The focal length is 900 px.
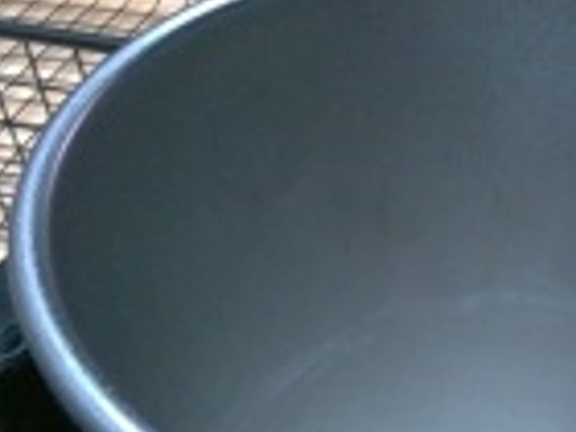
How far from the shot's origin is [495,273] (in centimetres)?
12.0

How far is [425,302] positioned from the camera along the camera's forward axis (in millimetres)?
123

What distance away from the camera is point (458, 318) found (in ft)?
0.407

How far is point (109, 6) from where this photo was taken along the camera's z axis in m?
0.380

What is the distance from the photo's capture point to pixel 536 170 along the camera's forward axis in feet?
0.362

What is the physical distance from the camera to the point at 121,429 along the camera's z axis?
0.176 ft

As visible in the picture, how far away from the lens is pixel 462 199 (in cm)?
11.4
